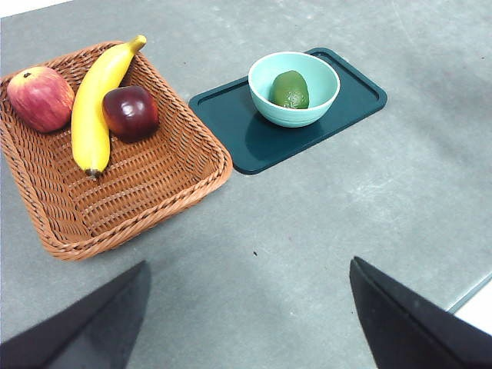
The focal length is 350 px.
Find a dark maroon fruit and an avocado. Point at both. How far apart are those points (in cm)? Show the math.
Dark maroon fruit: pixel (131, 113), depth: about 40.6 cm
Avocado: pixel (291, 90), depth: about 46.1 cm
Offset across the image: about 19.6 cm
Depth offset = 46.1 - 40.6 = 5.5 cm
Distance = sqrt(offset across the image^2 + depth offset^2) = sqrt(19.6^2 + 5.5^2) = 20.4 cm
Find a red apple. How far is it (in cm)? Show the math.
Pixel: (41, 97)
Edge pixels: (20, 118), (64, 78)
Span in pixels = sqrt((64 - 20)^2 + (118 - 78)^2) = 59 px
Real span: about 6.9 cm
Distance from the camera = focal length * real span / span in pixels = 350 * 6.9 / 59 = 40.9 cm
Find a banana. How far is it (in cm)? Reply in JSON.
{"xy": [96, 101], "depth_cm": 42.7}
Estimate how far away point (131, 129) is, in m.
0.415
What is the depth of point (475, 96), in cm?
54.3
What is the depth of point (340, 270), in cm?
36.9
